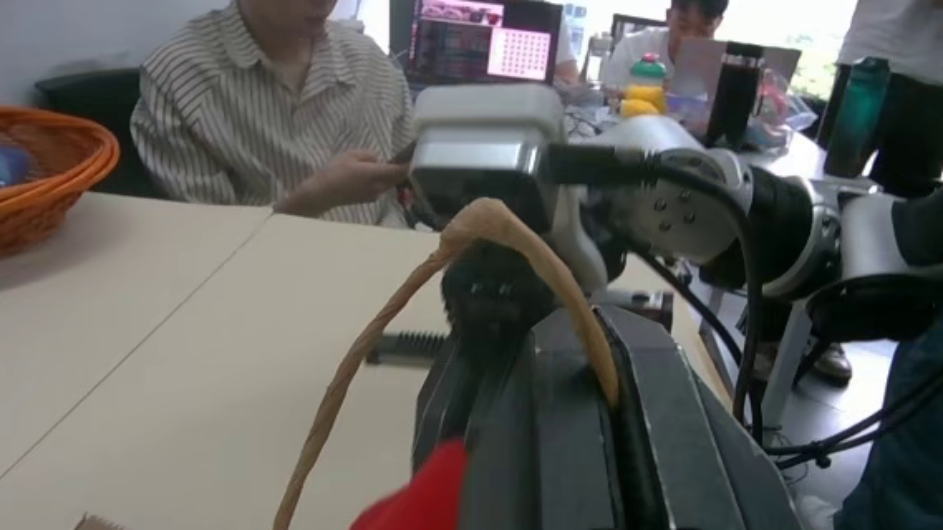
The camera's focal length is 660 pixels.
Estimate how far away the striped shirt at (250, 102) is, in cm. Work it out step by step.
Real size ≈ 38.1 cm
Opposite edges: (136, 146), (382, 52)
Size in the image = √((382 - 136)² + (146 - 52)²) = 263 px
Depth = focal length · real size / size in the image = 660 · 38.1 / 263 = 95.6 cm
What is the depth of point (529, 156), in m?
0.185
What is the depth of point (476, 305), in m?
0.198
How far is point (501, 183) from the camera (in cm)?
18.5
